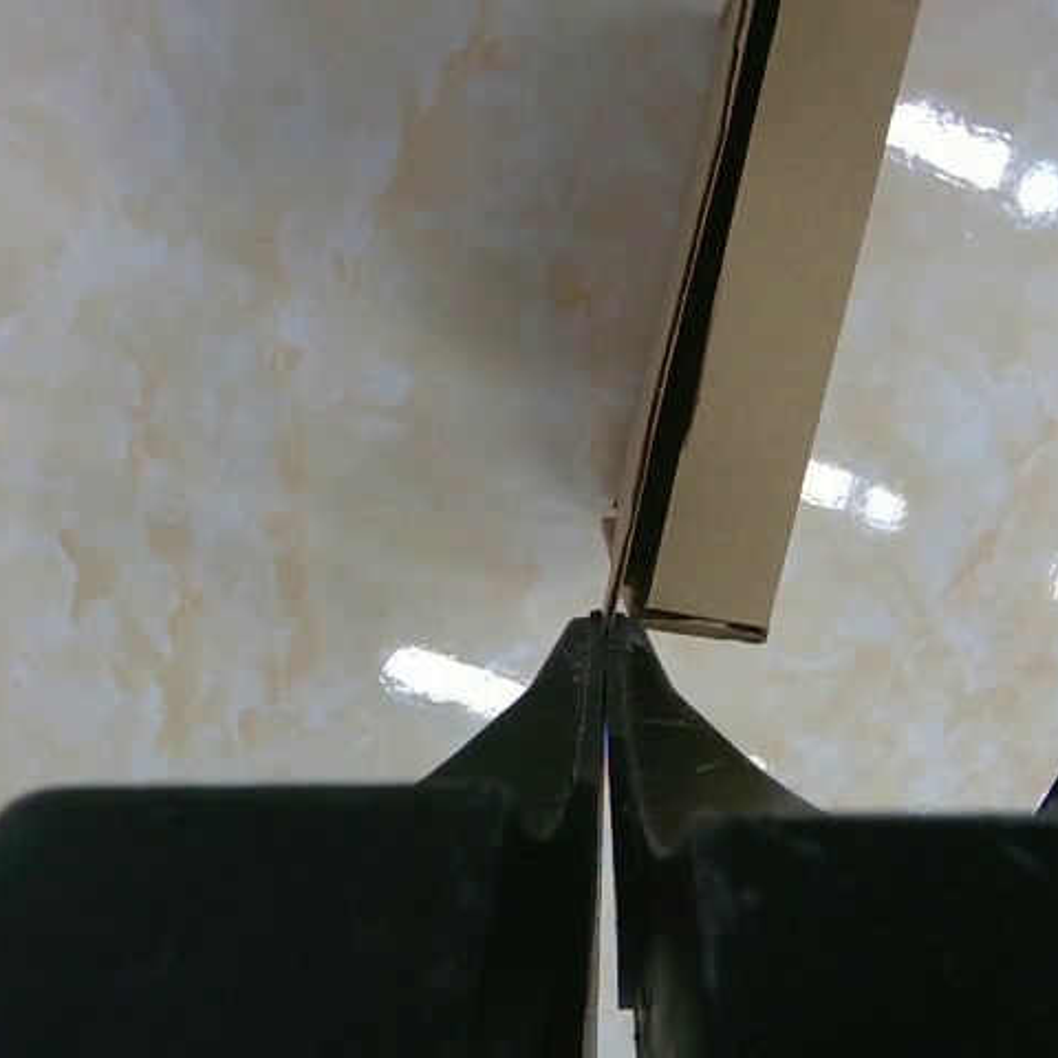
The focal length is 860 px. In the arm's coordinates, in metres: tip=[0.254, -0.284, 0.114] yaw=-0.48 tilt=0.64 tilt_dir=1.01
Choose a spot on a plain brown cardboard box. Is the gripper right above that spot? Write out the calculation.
Plain brown cardboard box: at (807, 67)
Going straight down, the gripper lands at: (590, 515)
Error right in the image ≈ 0.033 m
Error up in the image ≈ 0.093 m
Image right, in the arm's axes = (cos(yaw), sin(yaw)) = (cos(-0.48), sin(-0.48)) = (0.887, -0.462)
Image up, in the arm's axes = (-sin(yaw), cos(yaw)) = (0.462, 0.887)
Move = error right × image right + error up × image up = 0.033 × (0.887, -0.462) + 0.093 × (0.462, 0.887) = (0.072, 0.067) m
New position = tip + move = (0.254, -0.284) + (0.072, 0.067) = (0.326, -0.217) m
Distance to move = √(0.072² + 0.067²) = 0.098 m
Lined up (within 0.02 m)? 0.098 ≥ 0.02, so no
